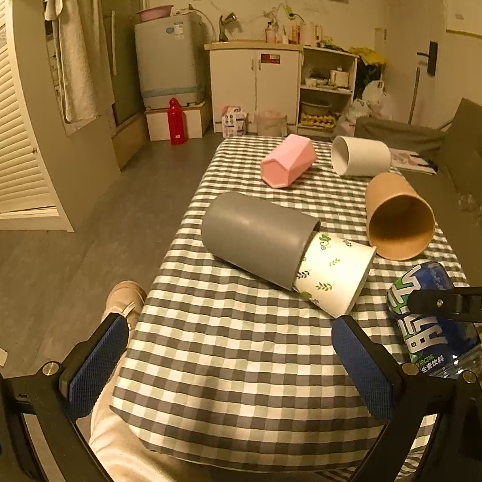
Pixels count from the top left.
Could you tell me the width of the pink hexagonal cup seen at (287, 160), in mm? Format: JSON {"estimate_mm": 57}
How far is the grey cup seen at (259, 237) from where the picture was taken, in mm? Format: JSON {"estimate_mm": 209}
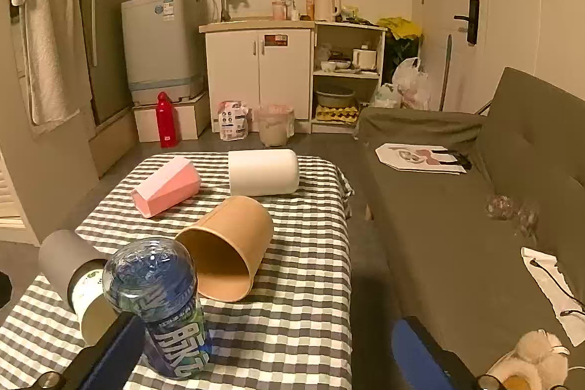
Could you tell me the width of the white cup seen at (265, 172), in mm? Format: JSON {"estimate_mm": 67}
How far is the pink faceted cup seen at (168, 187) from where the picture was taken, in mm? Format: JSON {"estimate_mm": 425}
